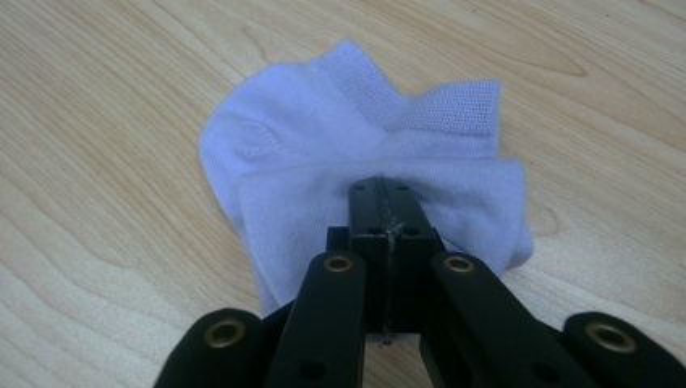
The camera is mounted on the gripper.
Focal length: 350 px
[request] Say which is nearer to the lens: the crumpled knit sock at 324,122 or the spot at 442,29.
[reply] The crumpled knit sock at 324,122, it seems.
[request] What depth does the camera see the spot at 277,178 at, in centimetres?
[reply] It's roughly 10 cm from the lens.
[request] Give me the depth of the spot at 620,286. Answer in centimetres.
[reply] Maybe 11 cm.
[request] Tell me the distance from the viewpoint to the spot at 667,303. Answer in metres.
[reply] The camera is 0.11 m from the spot at 667,303.
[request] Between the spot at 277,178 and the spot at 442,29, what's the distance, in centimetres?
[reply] It's about 10 cm.
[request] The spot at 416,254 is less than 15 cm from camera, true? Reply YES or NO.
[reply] YES.
